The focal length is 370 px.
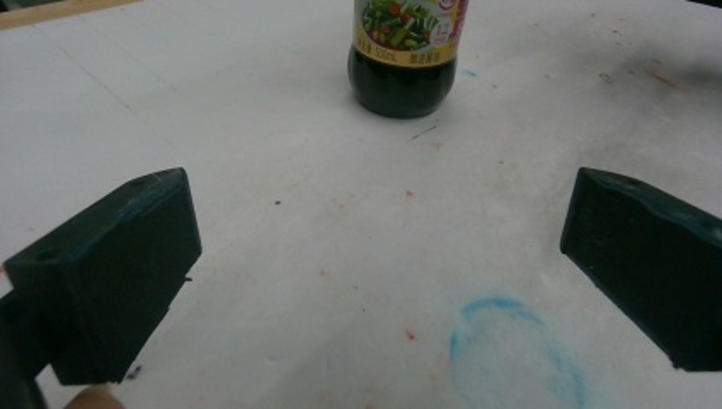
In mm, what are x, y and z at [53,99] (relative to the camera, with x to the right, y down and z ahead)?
(-184, -63, 220)

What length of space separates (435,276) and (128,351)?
0.371ft

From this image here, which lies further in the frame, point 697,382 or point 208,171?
point 208,171

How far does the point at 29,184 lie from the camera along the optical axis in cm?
17.3

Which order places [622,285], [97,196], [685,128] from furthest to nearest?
[685,128], [97,196], [622,285]

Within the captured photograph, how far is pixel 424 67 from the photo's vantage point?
199 mm

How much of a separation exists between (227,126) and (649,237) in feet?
0.66

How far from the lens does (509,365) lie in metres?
0.13

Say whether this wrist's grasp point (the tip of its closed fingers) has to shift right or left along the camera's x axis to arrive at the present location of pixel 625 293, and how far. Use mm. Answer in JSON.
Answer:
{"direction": "right", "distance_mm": 48}

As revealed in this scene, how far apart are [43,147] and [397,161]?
7.29 inches

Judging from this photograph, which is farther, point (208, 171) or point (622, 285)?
point (208, 171)

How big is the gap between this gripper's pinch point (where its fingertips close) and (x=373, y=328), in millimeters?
57

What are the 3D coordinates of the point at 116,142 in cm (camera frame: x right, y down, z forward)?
(-13.1, -3.4, 19.7)

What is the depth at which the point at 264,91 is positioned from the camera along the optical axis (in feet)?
0.79

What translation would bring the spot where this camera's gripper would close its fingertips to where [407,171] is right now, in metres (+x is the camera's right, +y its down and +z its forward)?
(0.020, -0.013, 0.086)

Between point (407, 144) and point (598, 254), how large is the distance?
0.14 meters

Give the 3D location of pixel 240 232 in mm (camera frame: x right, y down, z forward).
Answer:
(-52, 12, 161)

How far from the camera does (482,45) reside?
0.31 meters

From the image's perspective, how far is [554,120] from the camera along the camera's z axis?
0.771 feet

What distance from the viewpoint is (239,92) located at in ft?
0.78

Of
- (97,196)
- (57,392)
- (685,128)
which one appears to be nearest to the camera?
(57,392)

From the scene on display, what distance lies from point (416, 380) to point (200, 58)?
254mm

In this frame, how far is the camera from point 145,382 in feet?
0.39

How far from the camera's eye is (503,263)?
158 mm

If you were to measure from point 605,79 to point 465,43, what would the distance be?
0.11 metres

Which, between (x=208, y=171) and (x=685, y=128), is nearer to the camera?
(x=208, y=171)

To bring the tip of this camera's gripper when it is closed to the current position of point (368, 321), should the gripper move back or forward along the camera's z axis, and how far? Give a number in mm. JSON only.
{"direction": "forward", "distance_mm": 29}
